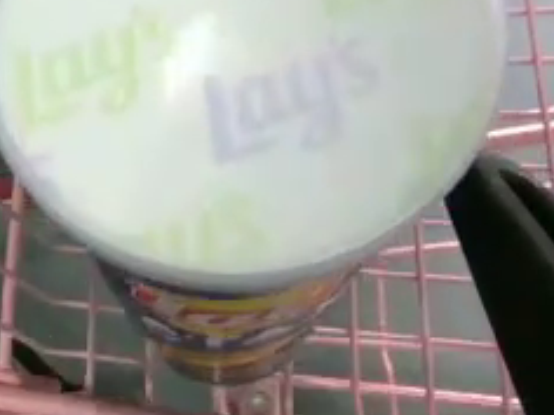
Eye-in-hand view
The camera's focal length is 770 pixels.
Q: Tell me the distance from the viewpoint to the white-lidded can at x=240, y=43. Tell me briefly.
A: Roughly 89 mm from the viewpoint.
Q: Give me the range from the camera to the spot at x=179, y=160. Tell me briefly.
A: Depth: 87 mm.
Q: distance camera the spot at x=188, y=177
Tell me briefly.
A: Somewhere near 87 mm.
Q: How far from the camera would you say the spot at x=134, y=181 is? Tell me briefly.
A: The camera is 87 mm from the spot at x=134, y=181.
